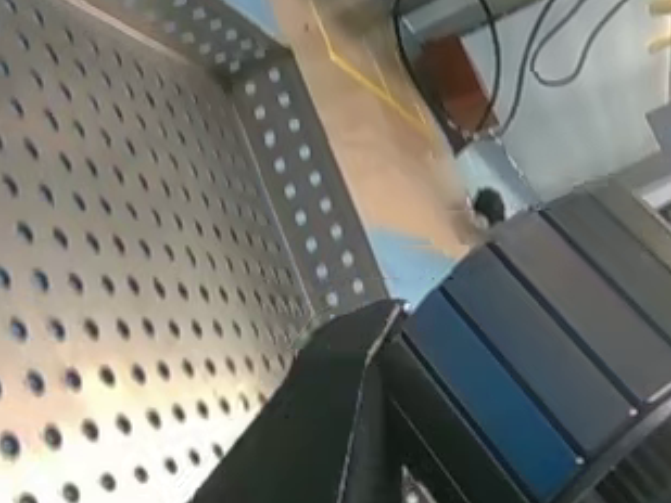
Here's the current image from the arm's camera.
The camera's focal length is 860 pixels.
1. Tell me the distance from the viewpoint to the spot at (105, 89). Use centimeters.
33.1 cm
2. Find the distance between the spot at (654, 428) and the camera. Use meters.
0.070 m
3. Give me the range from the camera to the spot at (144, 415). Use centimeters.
26.3 cm
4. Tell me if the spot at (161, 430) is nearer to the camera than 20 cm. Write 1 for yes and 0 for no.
0
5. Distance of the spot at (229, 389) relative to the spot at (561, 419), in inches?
9.9 in
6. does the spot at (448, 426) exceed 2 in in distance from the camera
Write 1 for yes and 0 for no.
1
